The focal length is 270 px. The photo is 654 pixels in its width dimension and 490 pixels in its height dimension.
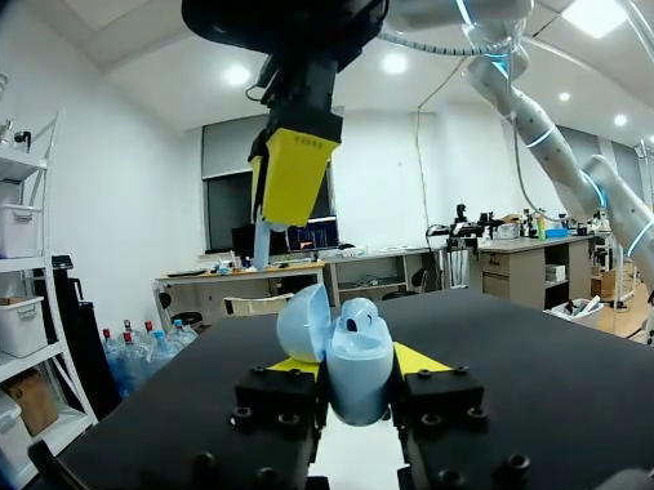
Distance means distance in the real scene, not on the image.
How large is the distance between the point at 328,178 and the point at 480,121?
6.814ft

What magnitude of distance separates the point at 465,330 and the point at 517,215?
2629mm

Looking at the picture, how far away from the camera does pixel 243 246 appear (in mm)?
2773

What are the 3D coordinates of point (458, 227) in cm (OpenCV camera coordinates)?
(103.5, -13.8, 196.7)

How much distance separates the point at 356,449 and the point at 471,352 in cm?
22.4

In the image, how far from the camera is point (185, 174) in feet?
9.892

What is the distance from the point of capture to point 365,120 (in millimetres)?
3002

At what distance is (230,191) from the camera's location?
3.124 m

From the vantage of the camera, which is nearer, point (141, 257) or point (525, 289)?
point (525, 289)

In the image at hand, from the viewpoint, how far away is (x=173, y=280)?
2263 millimetres

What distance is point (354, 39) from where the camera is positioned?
0.102 metres

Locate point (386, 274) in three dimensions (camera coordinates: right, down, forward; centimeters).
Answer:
(64.3, 31.8, 290.1)

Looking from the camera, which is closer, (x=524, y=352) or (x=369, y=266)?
(x=524, y=352)

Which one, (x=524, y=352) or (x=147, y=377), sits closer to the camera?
(x=524, y=352)

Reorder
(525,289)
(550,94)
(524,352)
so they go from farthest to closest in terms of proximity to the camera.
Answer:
(550,94)
(525,289)
(524,352)

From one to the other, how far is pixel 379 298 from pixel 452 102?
2.538 meters

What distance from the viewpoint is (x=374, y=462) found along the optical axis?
15.5 centimetres

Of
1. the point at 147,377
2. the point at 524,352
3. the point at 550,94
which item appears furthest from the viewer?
the point at 550,94

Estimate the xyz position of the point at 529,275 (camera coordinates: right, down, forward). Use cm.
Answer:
(141.6, 22.1, 151.9)

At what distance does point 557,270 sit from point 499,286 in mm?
564

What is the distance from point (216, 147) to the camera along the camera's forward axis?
3046mm

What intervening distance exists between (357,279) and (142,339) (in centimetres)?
218.3

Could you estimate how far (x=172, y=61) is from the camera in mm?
1553
